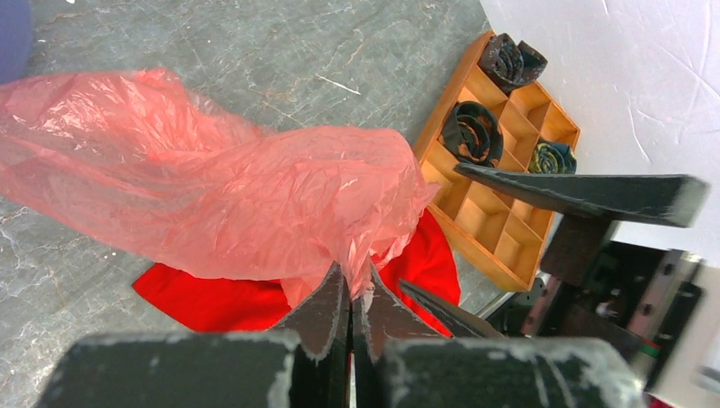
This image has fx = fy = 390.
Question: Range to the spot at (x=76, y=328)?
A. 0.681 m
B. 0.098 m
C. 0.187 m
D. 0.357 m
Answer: D

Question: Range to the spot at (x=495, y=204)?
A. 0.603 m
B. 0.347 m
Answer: A

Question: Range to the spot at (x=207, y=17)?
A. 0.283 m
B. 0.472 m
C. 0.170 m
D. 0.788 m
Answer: B

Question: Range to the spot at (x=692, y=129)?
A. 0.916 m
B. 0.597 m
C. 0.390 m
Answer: B

